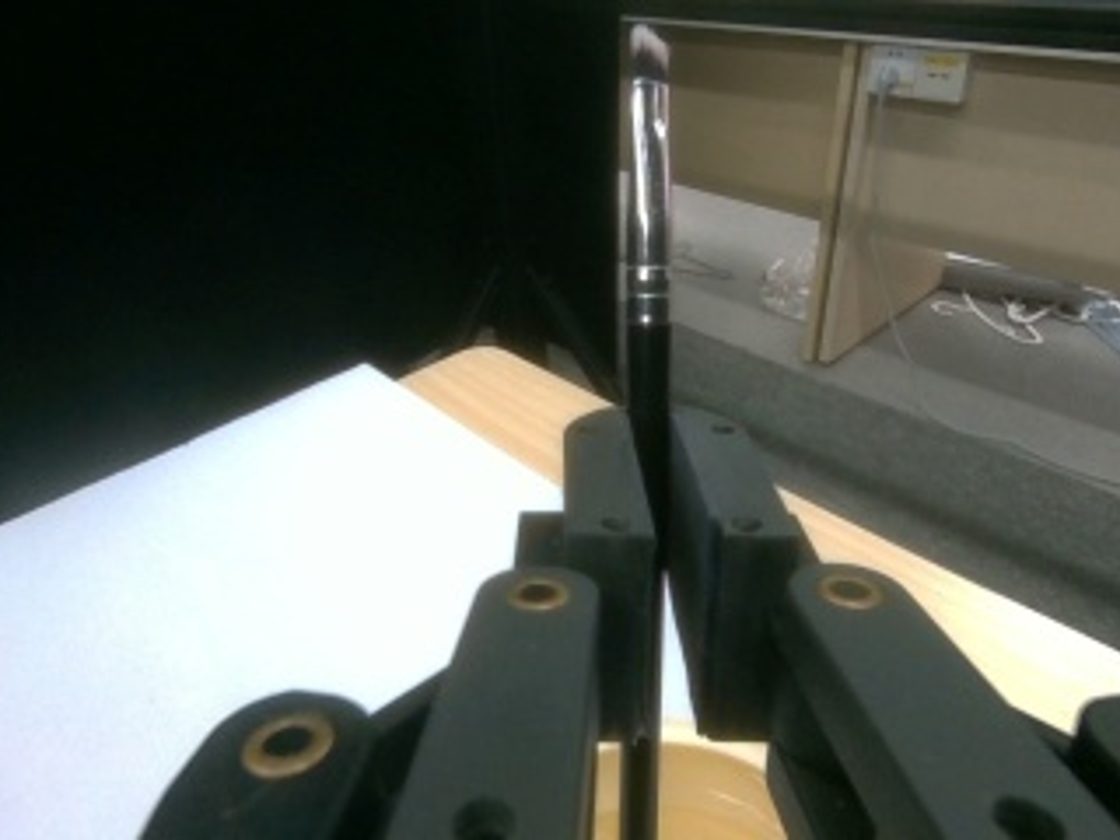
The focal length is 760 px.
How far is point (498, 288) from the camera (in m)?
1.402
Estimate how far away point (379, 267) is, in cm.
114.8
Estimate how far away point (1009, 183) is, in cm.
140.4
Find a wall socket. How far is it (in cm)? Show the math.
Pixel: (925, 75)
Edge pixels: (869, 69), (963, 78)
Size in pixels = sqrt((963 - 869)^2 + (78 - 69)^2) = 94 px
True size ≈ 16.8 cm
Distance from the camera = focal length * true size / size in pixels = 760 * 16.8 / 94 = 135.8 cm
